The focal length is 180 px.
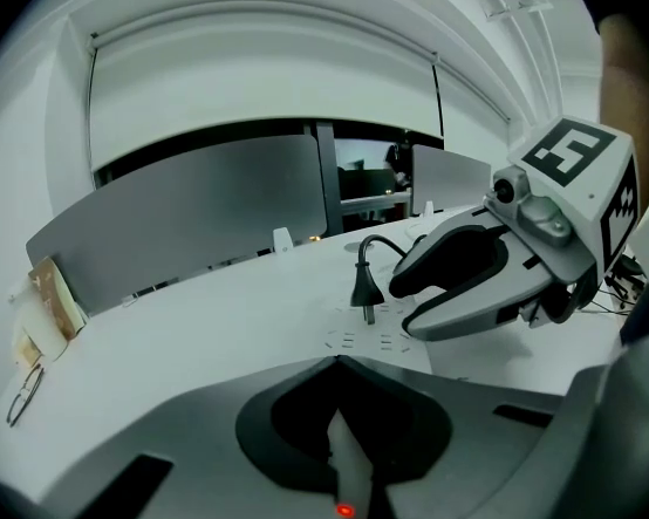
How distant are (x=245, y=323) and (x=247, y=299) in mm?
58

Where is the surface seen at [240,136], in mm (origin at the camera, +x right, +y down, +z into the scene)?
(-333, -490, 598)

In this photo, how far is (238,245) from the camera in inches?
14.51

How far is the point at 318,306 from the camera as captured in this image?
215mm

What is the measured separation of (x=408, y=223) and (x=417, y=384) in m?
0.55

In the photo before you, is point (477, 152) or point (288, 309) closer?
point (288, 309)

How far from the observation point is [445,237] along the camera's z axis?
0.432 ft

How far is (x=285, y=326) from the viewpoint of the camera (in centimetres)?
18.9

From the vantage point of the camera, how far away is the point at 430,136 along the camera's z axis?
34.50 inches

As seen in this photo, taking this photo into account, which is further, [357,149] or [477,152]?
[477,152]

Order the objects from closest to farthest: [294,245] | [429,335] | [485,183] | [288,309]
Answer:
[429,335], [288,309], [294,245], [485,183]

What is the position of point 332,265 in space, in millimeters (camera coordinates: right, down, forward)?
(14, 11, 322)

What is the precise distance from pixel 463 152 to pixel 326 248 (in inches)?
56.60

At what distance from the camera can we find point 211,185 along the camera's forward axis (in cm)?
30.9

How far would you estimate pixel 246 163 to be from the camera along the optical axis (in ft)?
1.06

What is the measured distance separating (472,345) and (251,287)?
309 millimetres

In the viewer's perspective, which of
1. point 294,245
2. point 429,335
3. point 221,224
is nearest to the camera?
point 429,335

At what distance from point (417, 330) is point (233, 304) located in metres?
0.24

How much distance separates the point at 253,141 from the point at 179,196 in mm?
181

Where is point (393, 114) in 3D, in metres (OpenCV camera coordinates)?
(0.328, -0.732, 0.714)

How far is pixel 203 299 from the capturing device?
0.27m

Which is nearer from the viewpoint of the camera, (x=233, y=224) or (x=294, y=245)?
(x=233, y=224)

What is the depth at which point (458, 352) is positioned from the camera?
0.406ft
